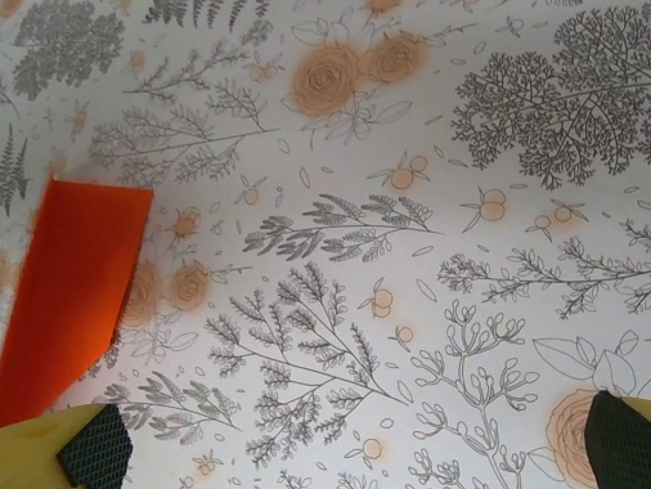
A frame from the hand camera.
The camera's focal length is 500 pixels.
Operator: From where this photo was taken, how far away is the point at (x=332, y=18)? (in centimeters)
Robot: 28.6 cm.
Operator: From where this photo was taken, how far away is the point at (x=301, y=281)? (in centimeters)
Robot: 26.6 cm.
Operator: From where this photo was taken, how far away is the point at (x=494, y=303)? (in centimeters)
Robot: 22.1 cm.
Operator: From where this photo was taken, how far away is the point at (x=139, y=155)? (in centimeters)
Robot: 33.6 cm.
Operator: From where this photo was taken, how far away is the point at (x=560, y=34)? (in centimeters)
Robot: 22.7 cm.
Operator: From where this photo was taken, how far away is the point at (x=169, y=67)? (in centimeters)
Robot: 33.8 cm.
